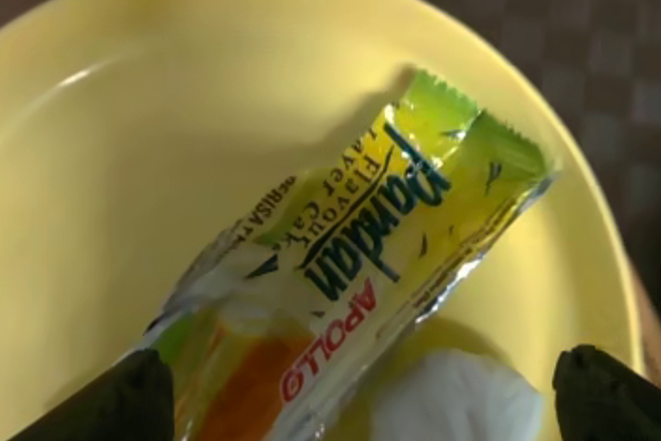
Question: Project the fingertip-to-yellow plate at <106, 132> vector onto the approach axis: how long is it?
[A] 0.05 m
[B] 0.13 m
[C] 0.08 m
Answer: [C]

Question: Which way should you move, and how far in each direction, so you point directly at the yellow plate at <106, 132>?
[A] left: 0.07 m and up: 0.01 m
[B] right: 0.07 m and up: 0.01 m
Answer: [A]

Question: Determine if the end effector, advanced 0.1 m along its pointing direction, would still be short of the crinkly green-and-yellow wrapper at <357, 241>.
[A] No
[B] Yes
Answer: [A]

